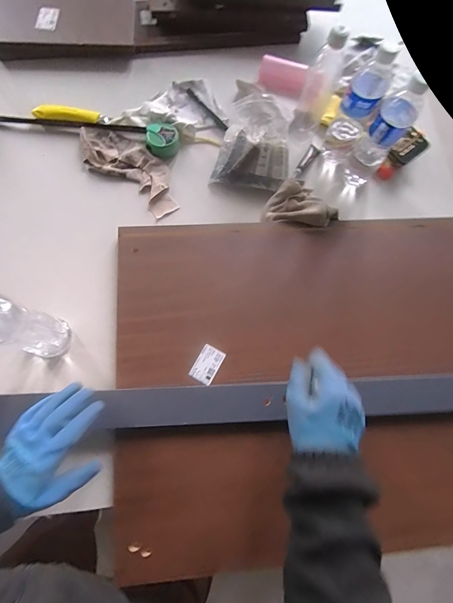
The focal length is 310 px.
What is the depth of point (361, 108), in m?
0.559
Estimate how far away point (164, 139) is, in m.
0.626
